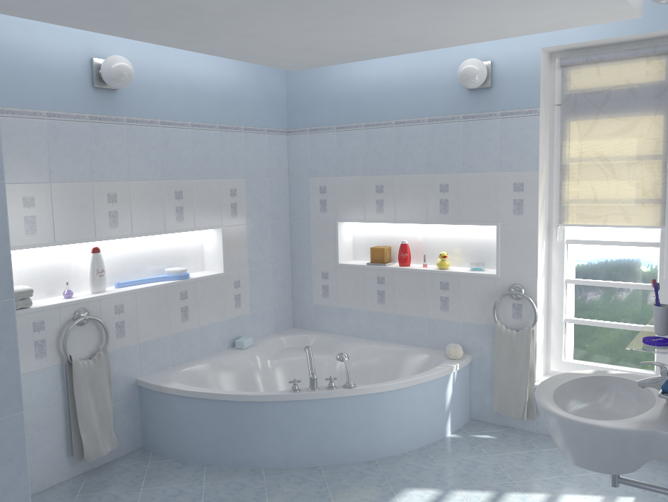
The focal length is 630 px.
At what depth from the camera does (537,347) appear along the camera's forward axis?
3984 mm

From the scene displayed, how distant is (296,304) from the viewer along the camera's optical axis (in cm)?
509

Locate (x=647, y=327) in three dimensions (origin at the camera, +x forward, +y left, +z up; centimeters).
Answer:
(221, -110, -27)

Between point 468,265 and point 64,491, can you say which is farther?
point 468,265

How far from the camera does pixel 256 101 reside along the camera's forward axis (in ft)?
15.2

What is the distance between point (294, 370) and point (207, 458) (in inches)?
41.6

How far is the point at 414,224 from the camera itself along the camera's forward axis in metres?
4.60

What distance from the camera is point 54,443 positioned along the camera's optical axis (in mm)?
3444

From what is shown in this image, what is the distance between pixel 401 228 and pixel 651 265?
168 centimetres

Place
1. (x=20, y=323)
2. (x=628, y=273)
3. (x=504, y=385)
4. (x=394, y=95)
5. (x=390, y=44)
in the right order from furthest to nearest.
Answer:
(x=394, y=95), (x=504, y=385), (x=628, y=273), (x=390, y=44), (x=20, y=323)

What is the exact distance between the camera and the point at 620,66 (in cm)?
369

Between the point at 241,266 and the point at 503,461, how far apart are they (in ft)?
7.25

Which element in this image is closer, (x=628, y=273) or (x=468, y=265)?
(x=628, y=273)

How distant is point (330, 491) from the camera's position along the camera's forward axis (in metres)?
3.33

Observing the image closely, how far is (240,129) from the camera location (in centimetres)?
452

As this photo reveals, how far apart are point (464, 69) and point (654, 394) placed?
2262 millimetres

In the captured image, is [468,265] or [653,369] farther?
[468,265]

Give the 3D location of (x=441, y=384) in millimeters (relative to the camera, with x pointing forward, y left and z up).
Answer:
(3937, -675, -839)

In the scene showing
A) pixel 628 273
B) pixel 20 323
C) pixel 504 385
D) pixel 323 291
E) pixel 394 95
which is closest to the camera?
pixel 20 323

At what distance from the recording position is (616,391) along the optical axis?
2510 millimetres

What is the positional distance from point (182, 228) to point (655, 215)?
2.90 metres

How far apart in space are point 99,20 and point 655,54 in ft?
9.77

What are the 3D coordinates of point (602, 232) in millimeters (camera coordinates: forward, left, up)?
(3872, -1651, 111)
